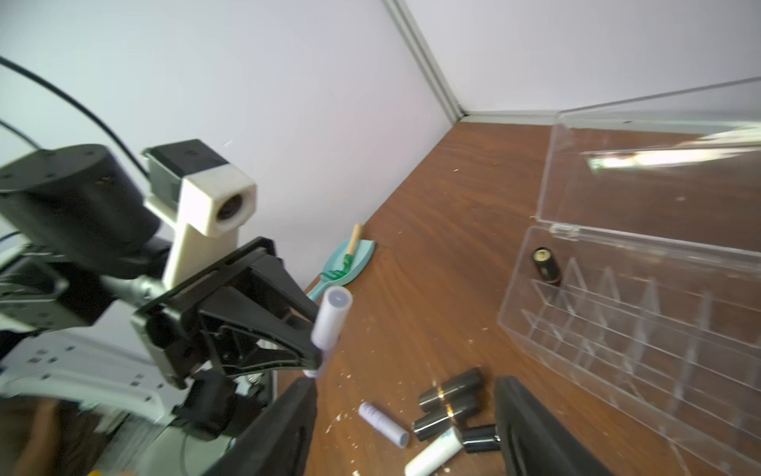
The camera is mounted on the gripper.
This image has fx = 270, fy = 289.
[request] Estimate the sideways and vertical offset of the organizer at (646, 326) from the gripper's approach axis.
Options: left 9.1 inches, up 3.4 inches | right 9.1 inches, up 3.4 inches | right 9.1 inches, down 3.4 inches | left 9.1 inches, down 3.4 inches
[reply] right 9.1 inches, down 3.4 inches
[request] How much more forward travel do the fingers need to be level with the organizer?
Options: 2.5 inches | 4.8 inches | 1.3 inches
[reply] 4.8 inches
